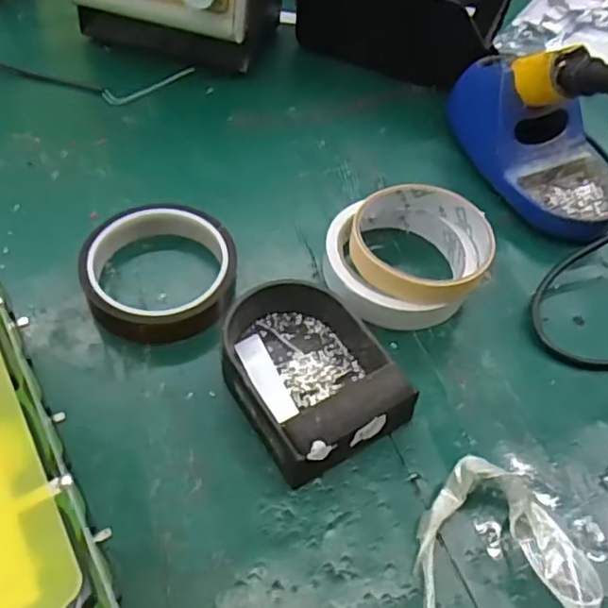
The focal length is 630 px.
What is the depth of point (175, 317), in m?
0.370
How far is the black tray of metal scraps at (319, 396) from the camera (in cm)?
34.0
